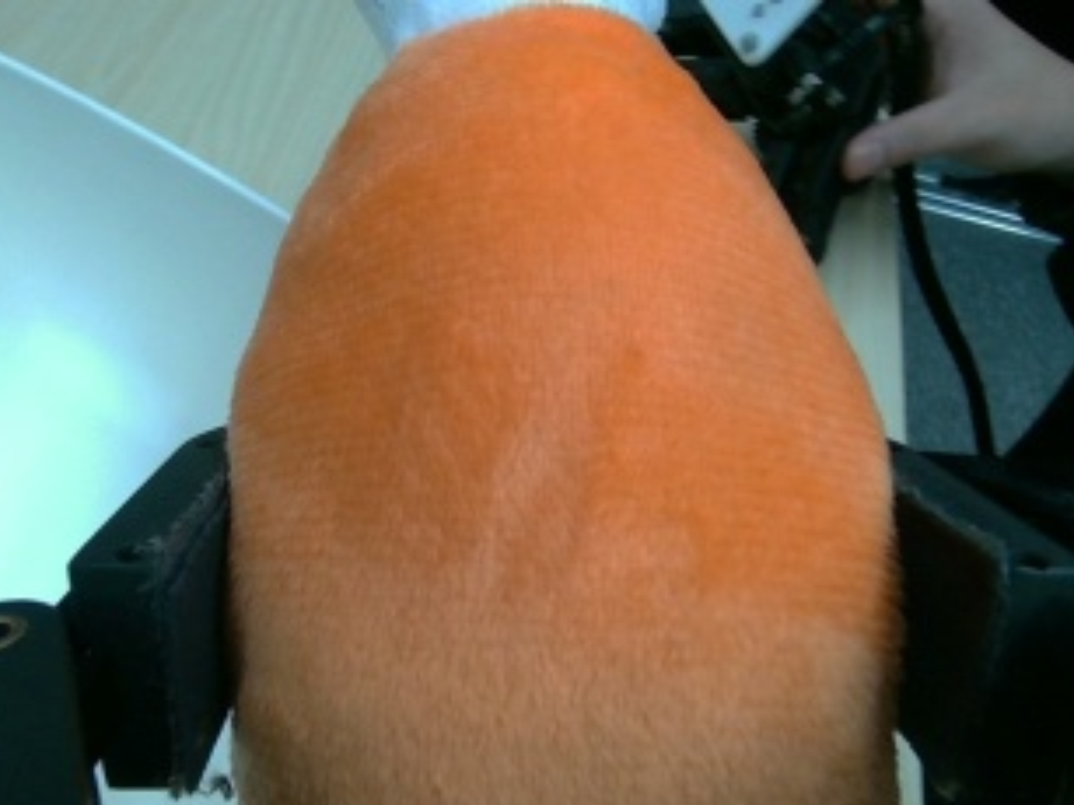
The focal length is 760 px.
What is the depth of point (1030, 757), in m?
0.068
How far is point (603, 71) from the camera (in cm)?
8.1
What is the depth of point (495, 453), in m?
0.065
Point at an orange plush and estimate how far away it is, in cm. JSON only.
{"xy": [550, 460], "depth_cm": 6.4}
